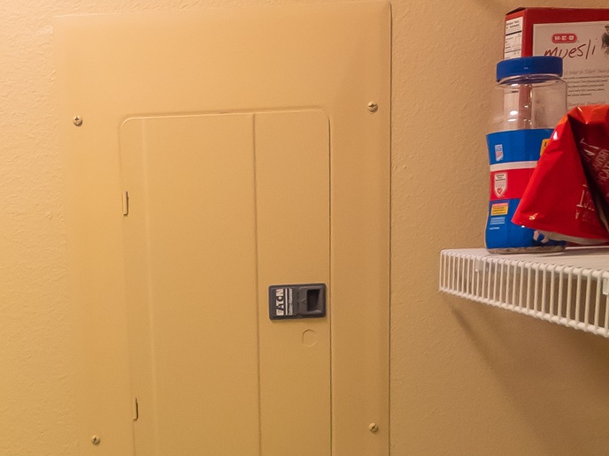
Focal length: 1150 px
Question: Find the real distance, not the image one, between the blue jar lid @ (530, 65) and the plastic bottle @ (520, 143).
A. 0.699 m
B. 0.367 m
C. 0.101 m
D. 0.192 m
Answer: C. 0.101 m

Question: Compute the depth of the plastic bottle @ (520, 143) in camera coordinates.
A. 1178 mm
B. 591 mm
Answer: A. 1178 mm

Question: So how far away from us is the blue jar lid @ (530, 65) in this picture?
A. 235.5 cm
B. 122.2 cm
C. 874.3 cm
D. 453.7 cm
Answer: B. 122.2 cm

